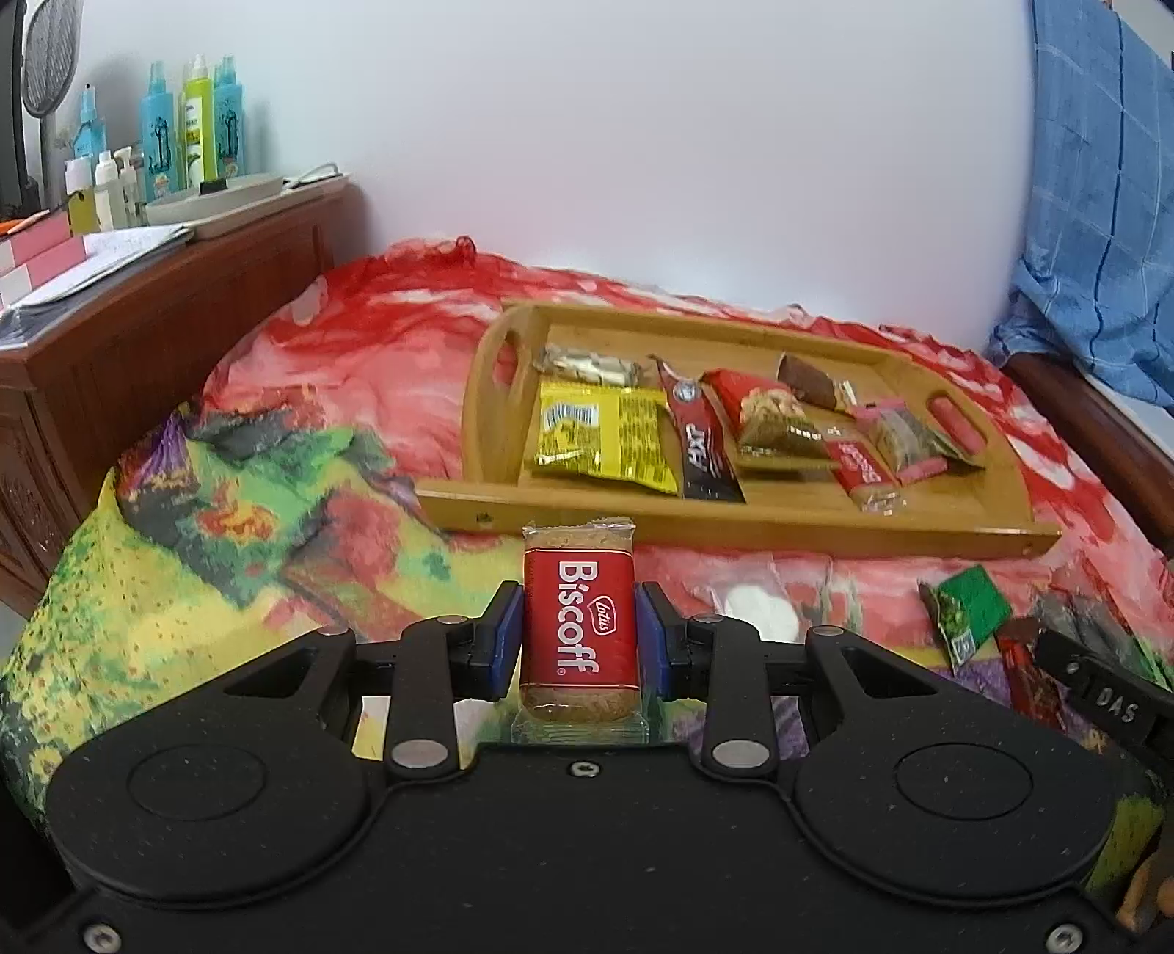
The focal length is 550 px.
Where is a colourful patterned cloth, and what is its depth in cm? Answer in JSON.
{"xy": [263, 518], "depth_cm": 25.3}
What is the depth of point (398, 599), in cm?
22.3
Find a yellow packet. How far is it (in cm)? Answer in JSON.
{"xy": [593, 432], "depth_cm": 28.9}
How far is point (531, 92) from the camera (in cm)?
56.5
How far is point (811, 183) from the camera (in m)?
0.593
